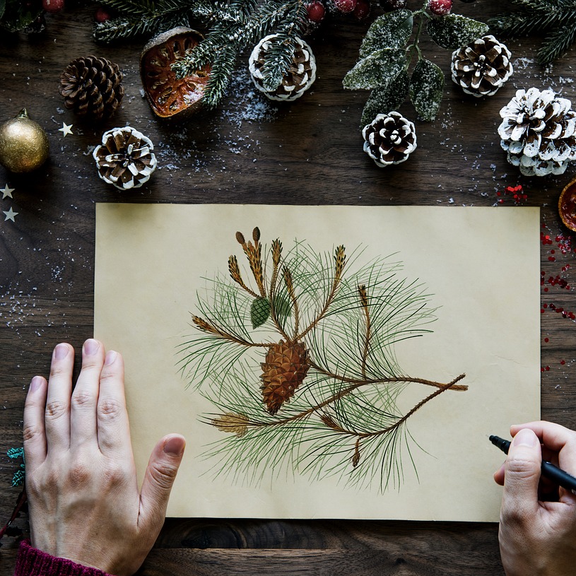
- the small pine cone located at <541, 132> width: 0.054 meters.
- the small pine cone located at <541, 132> camera distance: 0.540 meters.
